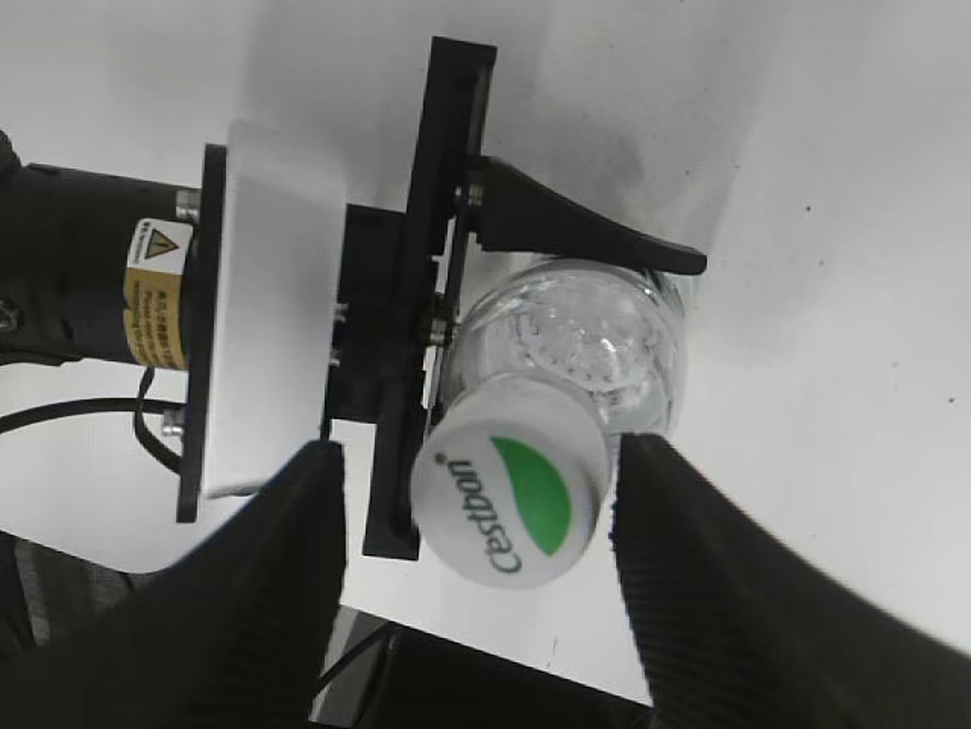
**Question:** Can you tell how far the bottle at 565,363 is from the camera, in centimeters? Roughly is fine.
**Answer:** Around 19 centimeters.

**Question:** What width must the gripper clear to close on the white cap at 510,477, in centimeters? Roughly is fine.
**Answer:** Around 3 centimeters across.

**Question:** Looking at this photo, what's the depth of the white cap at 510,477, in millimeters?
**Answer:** That's 129 millimeters.

